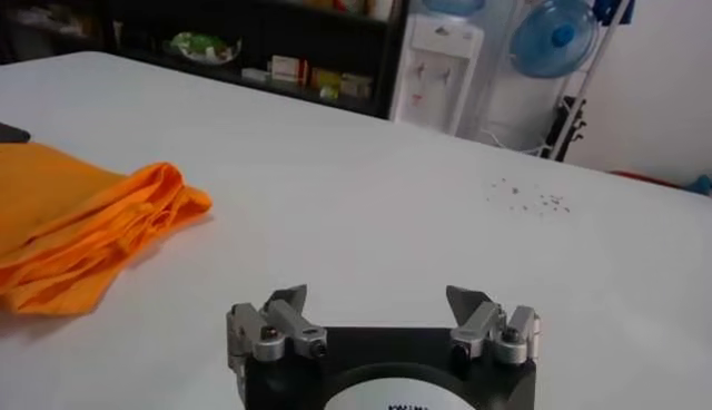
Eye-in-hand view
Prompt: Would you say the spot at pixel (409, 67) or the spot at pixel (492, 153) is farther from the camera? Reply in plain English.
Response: Farther: the spot at pixel (409, 67)

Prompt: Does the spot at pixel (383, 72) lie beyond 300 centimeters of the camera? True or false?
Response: False

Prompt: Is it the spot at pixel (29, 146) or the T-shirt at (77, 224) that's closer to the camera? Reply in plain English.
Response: Pretty sure it's the T-shirt at (77, 224).

